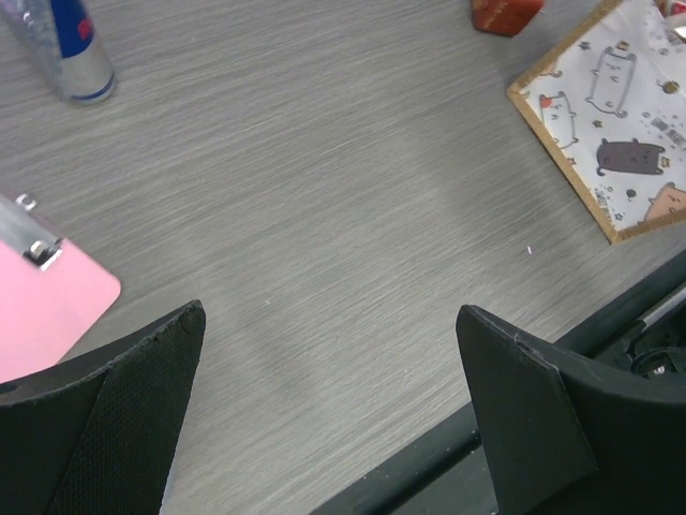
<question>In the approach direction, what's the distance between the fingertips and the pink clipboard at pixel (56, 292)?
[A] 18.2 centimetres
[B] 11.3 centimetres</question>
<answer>[B] 11.3 centimetres</answer>
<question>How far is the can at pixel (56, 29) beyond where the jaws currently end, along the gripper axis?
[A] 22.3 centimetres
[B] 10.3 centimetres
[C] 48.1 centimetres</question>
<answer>[A] 22.3 centimetres</answer>
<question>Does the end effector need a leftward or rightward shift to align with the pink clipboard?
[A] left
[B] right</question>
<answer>[A] left</answer>
